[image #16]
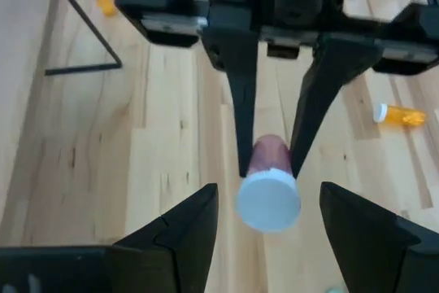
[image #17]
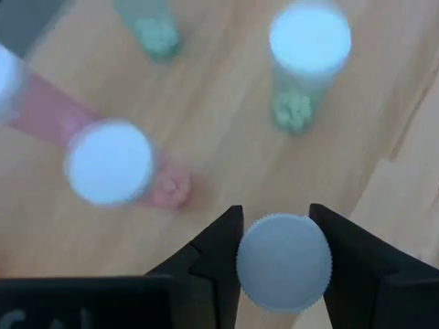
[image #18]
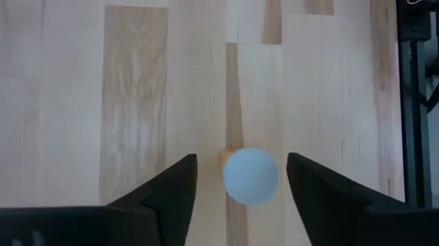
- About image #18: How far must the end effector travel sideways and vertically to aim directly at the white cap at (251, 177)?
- 0.004 m to the right and 0.003 m down, roughly.
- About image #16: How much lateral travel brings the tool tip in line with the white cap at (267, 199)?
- 0.001 m to the left.
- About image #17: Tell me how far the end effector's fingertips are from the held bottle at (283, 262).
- It's 0.031 m.
